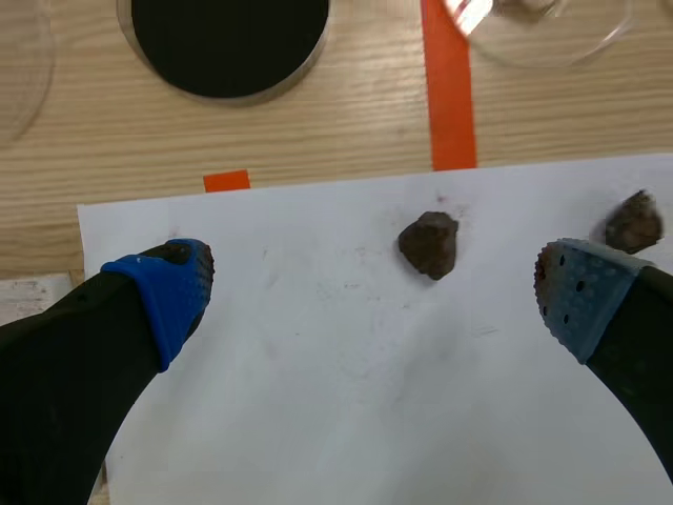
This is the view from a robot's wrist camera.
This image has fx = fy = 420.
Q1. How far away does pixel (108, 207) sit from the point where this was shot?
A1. 182 mm

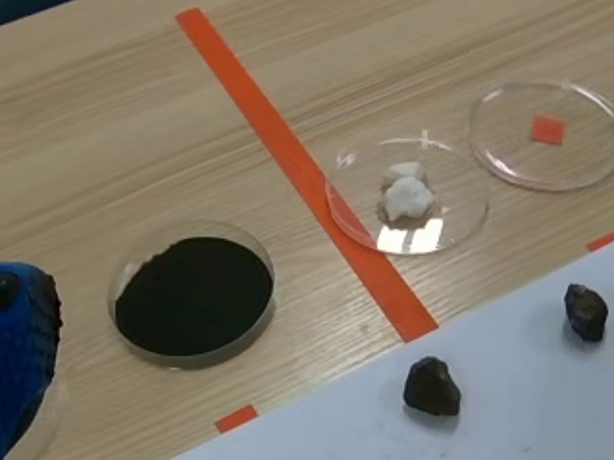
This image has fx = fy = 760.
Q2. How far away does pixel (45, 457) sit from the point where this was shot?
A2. 344 mm

